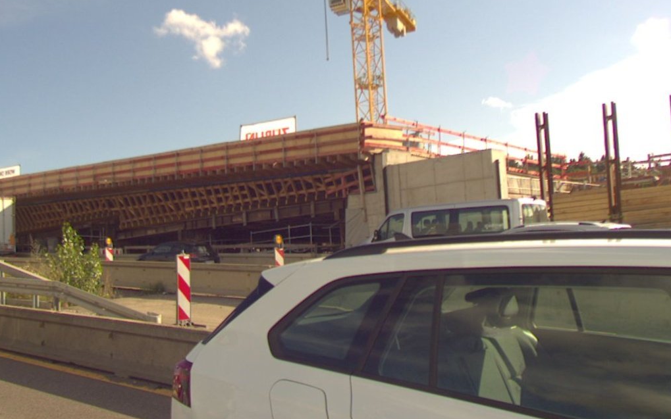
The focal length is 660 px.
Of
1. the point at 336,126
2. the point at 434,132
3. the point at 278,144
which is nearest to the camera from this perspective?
the point at 336,126

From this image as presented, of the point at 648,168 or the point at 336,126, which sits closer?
the point at 336,126

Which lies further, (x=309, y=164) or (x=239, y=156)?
(x=239, y=156)

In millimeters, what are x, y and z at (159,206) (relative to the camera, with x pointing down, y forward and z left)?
(-200, 38030, 10453)

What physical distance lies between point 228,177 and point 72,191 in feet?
41.6

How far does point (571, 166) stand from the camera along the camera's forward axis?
3999 centimetres

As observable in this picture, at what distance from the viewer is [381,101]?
6147 cm

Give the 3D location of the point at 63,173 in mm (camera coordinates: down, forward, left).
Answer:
(-2173, 39735, 16997)

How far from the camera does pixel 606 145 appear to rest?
22.8 meters

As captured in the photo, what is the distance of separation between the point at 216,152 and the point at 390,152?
29.8 feet

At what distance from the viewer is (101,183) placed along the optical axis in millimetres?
37479

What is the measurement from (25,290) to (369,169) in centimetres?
1787

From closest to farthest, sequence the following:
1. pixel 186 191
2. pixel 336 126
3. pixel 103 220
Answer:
1. pixel 336 126
2. pixel 186 191
3. pixel 103 220

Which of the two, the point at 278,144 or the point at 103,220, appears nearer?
the point at 278,144

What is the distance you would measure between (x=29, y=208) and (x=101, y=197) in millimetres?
8838

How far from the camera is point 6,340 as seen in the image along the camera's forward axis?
8484 mm

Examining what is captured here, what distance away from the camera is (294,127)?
29894 mm

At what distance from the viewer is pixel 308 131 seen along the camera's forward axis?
2927cm

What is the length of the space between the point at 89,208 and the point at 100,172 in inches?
195

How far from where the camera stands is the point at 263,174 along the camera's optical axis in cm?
3134

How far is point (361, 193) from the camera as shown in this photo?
28569 millimetres

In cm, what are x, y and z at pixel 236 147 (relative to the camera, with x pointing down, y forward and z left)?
(-297, 3176, 485)

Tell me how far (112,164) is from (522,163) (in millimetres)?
23105
